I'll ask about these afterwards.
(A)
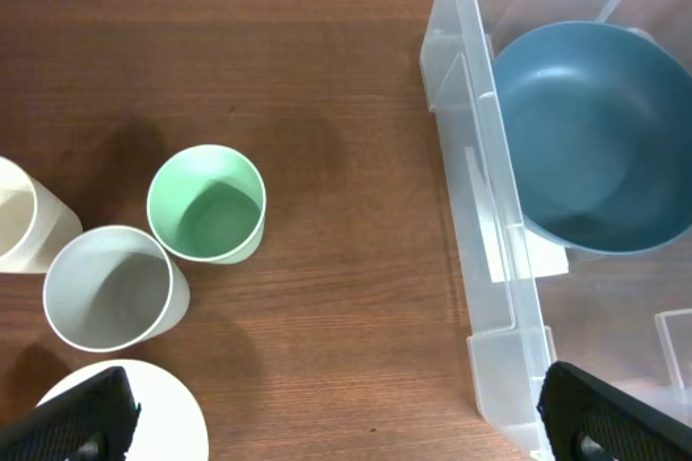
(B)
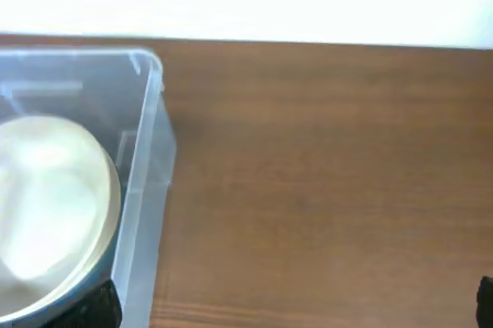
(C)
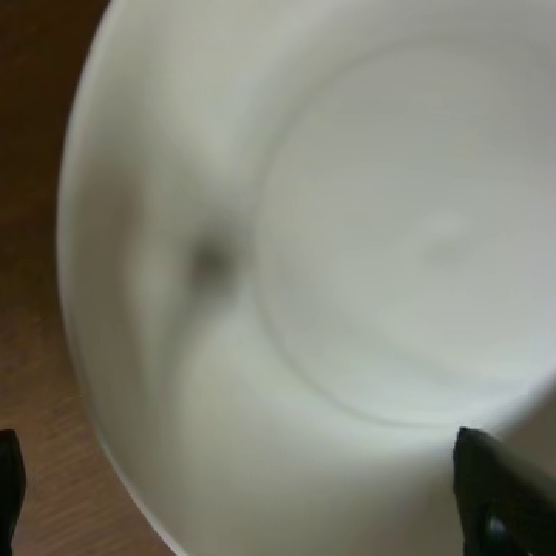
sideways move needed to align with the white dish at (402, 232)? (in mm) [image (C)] Roughly 51 mm to the right.
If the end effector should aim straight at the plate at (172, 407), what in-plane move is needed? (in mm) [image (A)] I'd say 118 mm to the left and 162 mm down.
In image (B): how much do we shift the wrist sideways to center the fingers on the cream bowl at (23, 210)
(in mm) My estimate is 301 mm to the left.
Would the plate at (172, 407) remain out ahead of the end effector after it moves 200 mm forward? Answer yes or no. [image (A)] no
